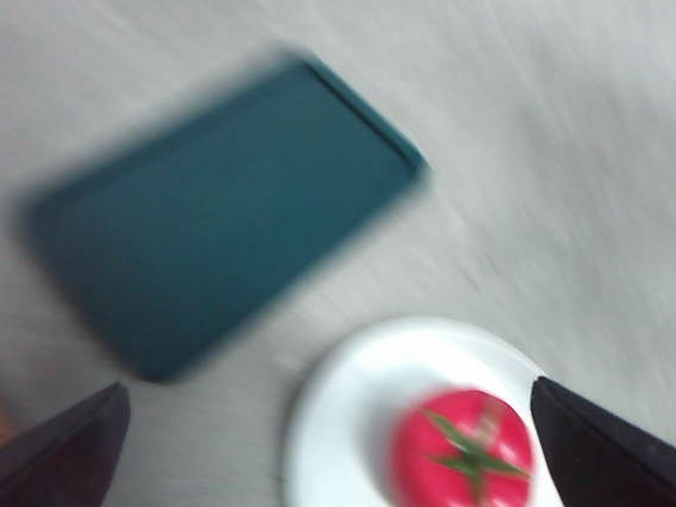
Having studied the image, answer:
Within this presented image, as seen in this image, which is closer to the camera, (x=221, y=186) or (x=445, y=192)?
(x=221, y=186)

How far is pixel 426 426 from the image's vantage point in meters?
0.286

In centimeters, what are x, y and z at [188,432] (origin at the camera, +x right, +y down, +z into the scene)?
(-8.8, 10.6, 32.0)

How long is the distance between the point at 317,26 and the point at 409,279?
10.23 inches

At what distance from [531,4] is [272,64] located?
0.955 ft

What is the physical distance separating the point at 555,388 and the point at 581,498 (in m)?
0.021

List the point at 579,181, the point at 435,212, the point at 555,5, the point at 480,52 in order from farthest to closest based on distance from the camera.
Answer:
the point at 555,5
the point at 480,52
the point at 579,181
the point at 435,212

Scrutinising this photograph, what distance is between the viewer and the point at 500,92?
503 millimetres

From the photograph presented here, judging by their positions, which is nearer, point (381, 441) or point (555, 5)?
point (381, 441)

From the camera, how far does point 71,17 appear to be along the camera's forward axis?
0.452 m

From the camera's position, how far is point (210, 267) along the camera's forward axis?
1.209 ft

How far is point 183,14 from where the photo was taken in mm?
476

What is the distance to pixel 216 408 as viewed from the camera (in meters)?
0.328

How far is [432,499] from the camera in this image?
0.899 feet

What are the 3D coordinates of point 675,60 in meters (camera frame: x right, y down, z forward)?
(0.347, -0.198, 0.568)

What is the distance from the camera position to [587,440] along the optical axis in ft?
0.320

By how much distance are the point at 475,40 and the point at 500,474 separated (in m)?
0.410

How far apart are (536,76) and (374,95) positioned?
0.165 m

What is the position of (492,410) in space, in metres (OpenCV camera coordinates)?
(0.083, 0.084, 0.292)

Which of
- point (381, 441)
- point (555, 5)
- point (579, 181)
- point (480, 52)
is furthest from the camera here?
point (555, 5)

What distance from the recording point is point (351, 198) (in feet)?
1.362

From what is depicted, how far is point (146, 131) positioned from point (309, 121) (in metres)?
0.127

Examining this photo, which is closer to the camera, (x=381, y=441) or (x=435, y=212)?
(x=381, y=441)
